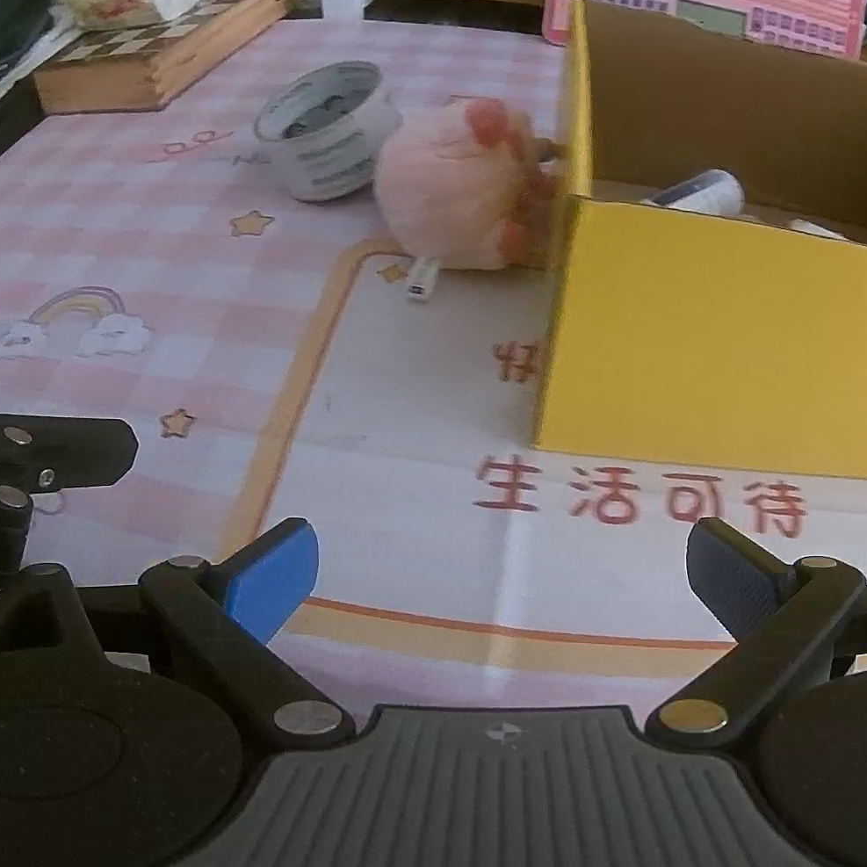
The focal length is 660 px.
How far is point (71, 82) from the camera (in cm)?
44.4
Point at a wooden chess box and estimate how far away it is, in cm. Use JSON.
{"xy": [169, 41], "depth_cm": 45.0}
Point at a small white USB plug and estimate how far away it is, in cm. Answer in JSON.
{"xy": [420, 280], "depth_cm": 31.2}
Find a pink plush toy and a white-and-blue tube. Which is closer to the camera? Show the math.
Pink plush toy: at (459, 191), depth: about 29.2 cm
White-and-blue tube: at (701, 192), depth: about 33.9 cm
Compare the depths: 29.2 < 33.9
Answer: pink plush toy
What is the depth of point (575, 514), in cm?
24.5
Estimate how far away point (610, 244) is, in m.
0.183
